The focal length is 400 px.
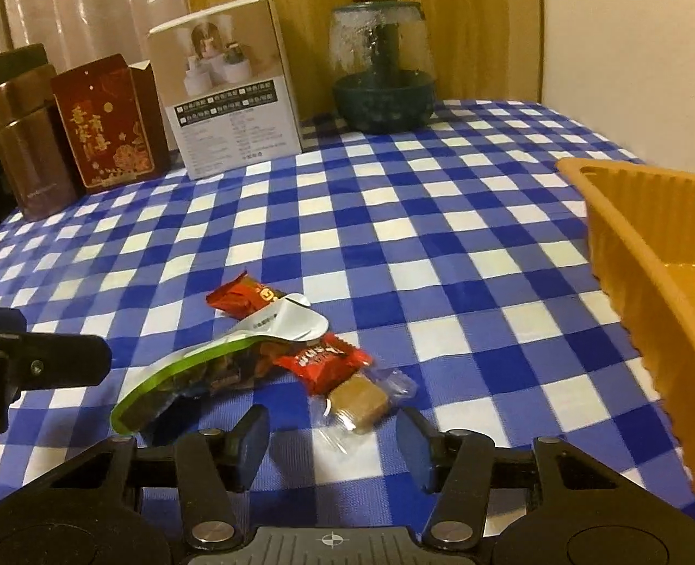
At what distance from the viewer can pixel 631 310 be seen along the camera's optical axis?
17.4cm

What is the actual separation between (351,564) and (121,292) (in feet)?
0.909

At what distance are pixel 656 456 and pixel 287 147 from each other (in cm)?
41.5

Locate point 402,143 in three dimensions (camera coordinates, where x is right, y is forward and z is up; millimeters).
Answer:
(60, 419, 149)

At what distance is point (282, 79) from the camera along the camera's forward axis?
372 millimetres

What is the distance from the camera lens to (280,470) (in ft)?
0.498

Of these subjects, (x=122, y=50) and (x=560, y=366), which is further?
(x=122, y=50)

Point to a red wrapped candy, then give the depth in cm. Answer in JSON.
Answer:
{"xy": [246, 297], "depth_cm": 22.0}

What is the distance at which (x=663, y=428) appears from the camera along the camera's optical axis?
0.138 metres

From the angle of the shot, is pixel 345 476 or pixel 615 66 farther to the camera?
pixel 615 66

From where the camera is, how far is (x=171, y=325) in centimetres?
23.3

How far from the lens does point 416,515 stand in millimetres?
131

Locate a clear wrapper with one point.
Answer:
(358,403)

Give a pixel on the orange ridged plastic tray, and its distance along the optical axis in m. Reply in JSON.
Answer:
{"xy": [632, 245], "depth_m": 0.144}

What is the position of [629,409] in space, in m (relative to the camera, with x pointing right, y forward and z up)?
(0.133, 0.150, -0.056)

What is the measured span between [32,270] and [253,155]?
0.262 meters

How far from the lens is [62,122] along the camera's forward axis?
1.219ft

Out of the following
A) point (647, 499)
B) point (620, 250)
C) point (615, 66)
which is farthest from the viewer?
point (615, 66)

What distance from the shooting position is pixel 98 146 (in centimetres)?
40.1

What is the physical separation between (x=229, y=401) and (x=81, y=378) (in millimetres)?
81
